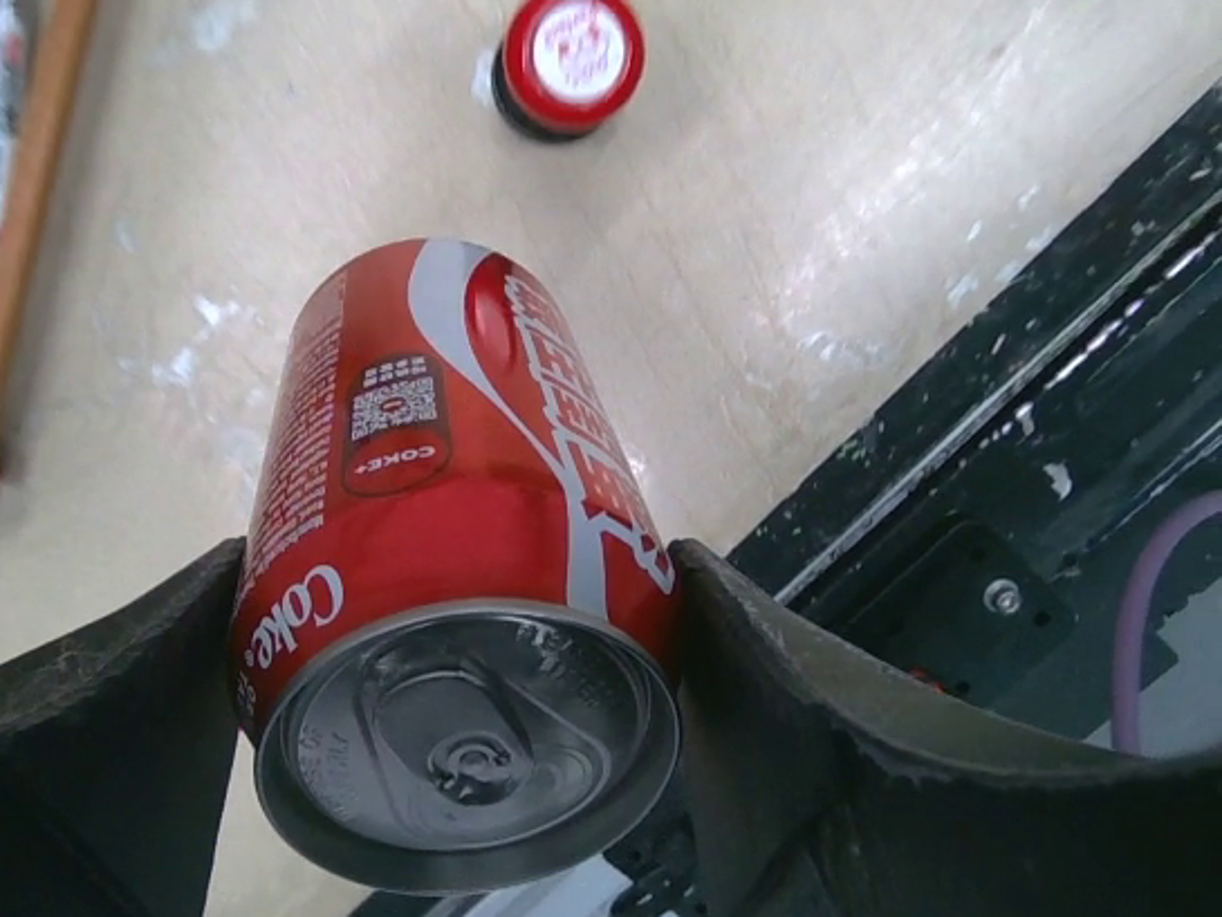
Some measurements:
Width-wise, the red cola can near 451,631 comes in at 59 millimeters.
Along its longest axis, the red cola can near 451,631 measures 116 millimeters.
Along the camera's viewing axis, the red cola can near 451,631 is 104 millimeters out.
